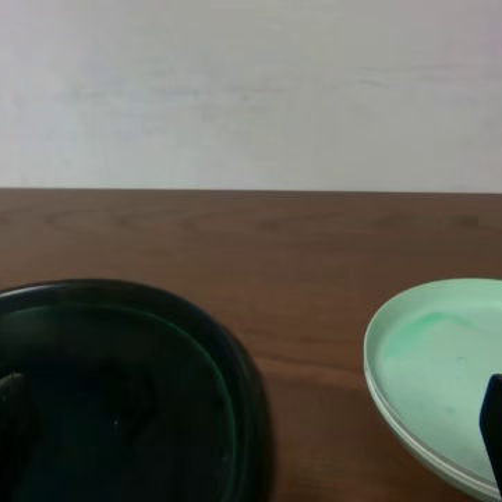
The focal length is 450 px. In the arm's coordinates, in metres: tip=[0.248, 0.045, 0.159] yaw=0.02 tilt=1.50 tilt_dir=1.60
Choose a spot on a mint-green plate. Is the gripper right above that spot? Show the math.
Mint-green plate: at (460, 329)
Where the gripper would land: below the picture
Error right in the picture ≈ 0.138 m
Error up in the picture ≈ 0.201 m
Picture right, in the arm's axes = (cos(yaw), sin(yaw)) = (cos(0.02), sin(0.02)) = (1.000, 0.020)
Picture up, in the arm's axes = (-sin(yaw), cos(yaw)) = (-0.020, 1.000)
Move = error right · picture right + error up · picture up = 0.138 · (1.000, 0.020) + 0.201 · (-0.020, 1.000) = (0.134, 0.204) m
New position = tip + move = (0.248, 0.045) + (0.134, 0.204) = (0.382, 0.249) m
Distance to move = √(0.134² + 0.204²) = 0.244 m
Lined up (within 0.02 m)? 0.244 ≥ 0.02, so no
